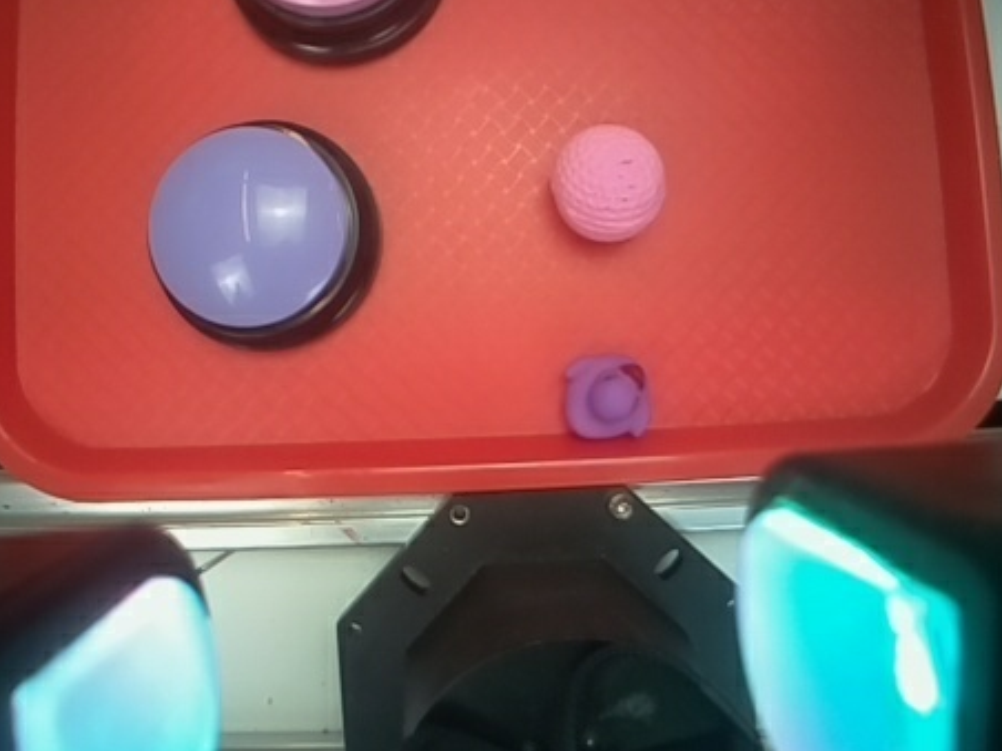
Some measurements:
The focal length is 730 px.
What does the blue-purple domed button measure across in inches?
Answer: 3.0 inches
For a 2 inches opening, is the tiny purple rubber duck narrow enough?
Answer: Yep
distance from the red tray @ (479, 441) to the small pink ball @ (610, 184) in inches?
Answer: 4.3 inches
